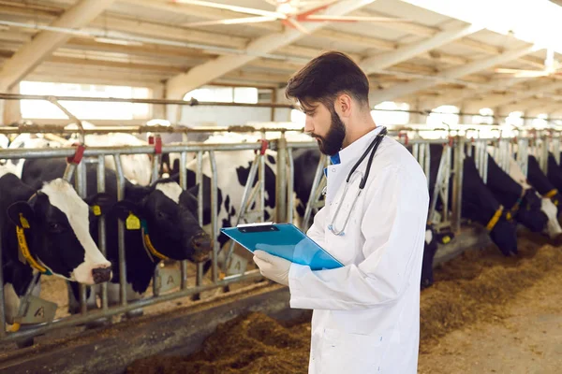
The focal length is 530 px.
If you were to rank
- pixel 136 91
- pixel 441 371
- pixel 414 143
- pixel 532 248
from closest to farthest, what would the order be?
pixel 441 371 → pixel 414 143 → pixel 532 248 → pixel 136 91

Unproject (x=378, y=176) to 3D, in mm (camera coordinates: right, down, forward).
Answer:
(306, -34, 1661)

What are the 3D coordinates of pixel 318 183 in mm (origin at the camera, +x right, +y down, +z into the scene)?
(364, -31, 5090)

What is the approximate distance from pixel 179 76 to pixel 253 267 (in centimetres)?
899

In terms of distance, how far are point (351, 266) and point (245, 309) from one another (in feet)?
8.88

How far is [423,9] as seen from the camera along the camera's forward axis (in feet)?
34.9

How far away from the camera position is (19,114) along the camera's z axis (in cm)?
1089

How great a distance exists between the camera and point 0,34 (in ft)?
31.4

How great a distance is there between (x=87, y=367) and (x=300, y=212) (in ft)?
11.0

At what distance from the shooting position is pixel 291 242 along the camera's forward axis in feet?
5.46

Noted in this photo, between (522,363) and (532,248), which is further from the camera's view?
(532,248)

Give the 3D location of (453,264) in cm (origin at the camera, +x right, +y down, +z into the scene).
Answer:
(200, 89, 614)

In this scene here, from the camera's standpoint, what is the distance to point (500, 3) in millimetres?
10750

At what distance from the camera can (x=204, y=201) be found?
4926 mm

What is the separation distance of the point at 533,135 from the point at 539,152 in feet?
1.79

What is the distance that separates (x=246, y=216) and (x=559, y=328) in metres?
2.74

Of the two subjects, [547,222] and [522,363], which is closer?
[522,363]

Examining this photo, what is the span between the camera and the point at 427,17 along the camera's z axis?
1129 cm

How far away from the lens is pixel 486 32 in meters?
13.3

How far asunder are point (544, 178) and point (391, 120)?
1456 centimetres

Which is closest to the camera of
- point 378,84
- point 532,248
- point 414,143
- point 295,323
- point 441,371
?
point 441,371

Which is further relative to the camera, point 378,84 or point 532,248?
point 378,84

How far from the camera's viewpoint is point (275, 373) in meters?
3.29
